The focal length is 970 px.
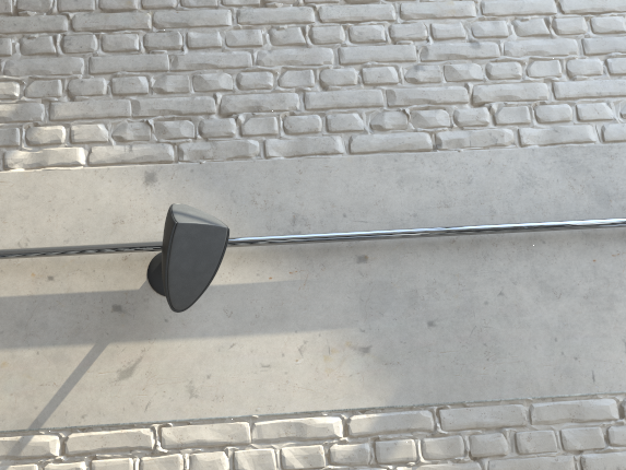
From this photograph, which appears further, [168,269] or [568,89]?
[568,89]

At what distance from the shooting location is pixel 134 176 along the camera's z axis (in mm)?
2928

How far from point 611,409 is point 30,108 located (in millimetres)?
1966

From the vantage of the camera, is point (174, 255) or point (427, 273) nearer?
point (174, 255)

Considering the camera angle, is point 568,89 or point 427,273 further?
point 568,89

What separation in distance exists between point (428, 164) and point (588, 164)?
1.68 ft

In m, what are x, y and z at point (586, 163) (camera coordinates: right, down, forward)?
(0.86, -0.23, 3.15)

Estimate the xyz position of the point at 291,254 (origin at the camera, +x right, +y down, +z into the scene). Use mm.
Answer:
(-67, 57, 2933)

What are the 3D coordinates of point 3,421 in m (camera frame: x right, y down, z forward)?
(-0.87, 0.53, 2.68)

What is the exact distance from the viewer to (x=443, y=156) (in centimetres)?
309

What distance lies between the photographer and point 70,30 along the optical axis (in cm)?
304

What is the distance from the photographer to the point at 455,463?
283 centimetres

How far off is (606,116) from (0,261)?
197 cm

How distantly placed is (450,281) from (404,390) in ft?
1.20

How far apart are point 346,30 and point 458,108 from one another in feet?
1.45

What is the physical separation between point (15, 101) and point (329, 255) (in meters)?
1.09

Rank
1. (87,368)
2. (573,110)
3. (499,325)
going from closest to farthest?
1. (87,368)
2. (499,325)
3. (573,110)

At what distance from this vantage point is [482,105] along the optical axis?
3177 mm

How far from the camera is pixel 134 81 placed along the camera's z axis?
301 centimetres

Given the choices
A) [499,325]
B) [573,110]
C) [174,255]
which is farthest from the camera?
[573,110]

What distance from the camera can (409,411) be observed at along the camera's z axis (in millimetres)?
2856

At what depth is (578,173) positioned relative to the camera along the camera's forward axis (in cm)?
314

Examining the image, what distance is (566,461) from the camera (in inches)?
113
